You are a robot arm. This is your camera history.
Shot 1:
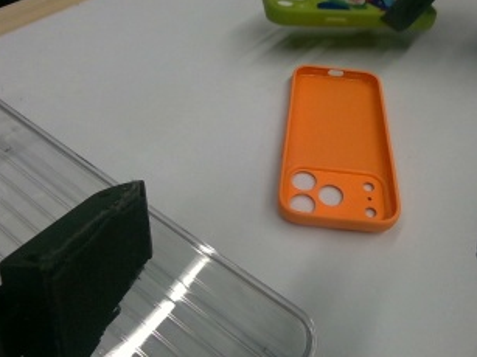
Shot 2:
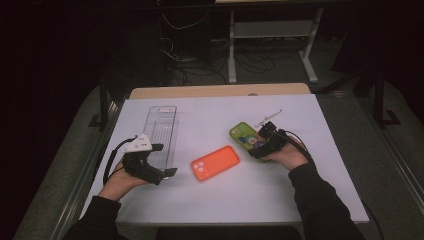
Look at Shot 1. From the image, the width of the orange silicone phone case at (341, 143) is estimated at 7.8 centimeters.
